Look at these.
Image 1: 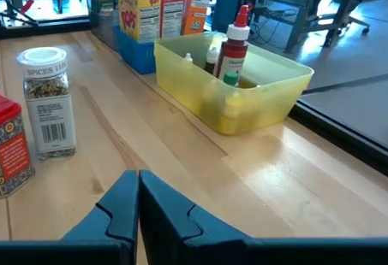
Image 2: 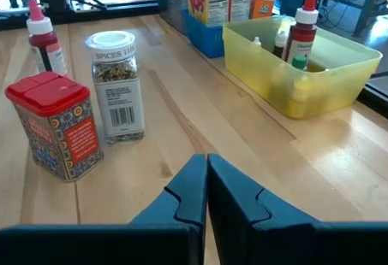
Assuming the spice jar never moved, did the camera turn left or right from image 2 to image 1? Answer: right
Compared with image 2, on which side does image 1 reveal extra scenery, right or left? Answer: right
